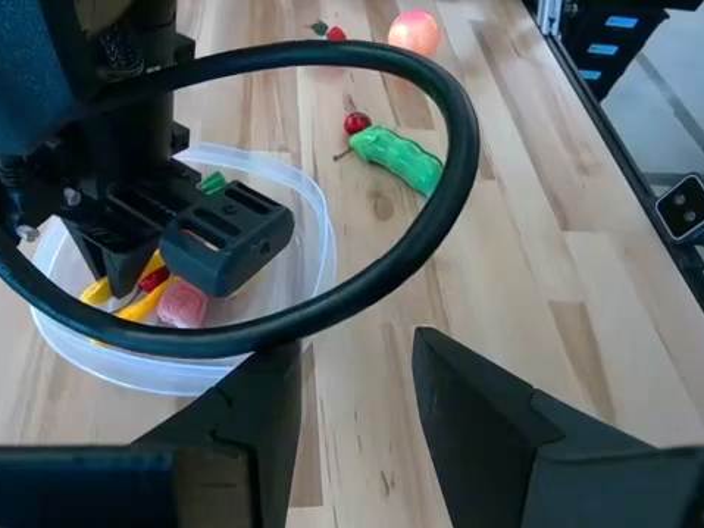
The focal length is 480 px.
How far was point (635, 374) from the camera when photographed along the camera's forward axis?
1.153ft

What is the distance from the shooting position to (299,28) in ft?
1.780

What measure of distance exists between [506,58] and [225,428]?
622 millimetres

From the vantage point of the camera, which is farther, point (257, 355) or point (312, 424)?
point (312, 424)

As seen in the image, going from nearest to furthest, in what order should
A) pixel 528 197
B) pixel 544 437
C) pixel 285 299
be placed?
1. pixel 544 437
2. pixel 285 299
3. pixel 528 197

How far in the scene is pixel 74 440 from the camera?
25.4 cm

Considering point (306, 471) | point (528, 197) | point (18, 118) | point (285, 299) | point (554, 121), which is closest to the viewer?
point (18, 118)

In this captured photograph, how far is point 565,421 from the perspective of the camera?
0.216ft

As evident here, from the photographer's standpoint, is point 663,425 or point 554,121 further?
point 554,121

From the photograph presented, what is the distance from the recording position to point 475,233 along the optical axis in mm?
406

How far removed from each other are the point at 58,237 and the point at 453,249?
11.74 inches

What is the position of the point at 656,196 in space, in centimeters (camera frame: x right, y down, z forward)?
(28.6, -6.4, 46.4)

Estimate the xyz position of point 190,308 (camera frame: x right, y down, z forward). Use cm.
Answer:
(-9.7, 2.6, 28.0)

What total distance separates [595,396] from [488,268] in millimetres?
117

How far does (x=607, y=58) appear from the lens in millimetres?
789

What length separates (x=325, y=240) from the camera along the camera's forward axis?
0.364 metres

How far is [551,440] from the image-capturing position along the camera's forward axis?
6.1cm

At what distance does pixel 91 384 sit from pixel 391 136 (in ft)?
1.000

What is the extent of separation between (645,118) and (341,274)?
242.6 centimetres

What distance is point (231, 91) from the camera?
1.503 feet

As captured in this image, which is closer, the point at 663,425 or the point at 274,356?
the point at 274,356

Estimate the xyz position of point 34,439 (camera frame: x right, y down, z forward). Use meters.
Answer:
(-0.177, 0.097, 0.251)

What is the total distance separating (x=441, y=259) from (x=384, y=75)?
0.245 m
